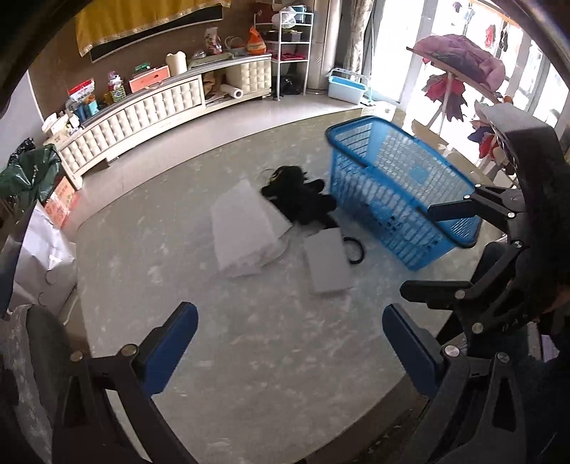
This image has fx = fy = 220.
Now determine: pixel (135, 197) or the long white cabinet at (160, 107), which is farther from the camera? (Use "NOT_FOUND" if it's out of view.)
long white cabinet at (160, 107)
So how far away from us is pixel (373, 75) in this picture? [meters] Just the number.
1.599
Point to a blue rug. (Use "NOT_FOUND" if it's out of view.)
NOT_FOUND
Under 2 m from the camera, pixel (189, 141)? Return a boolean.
true
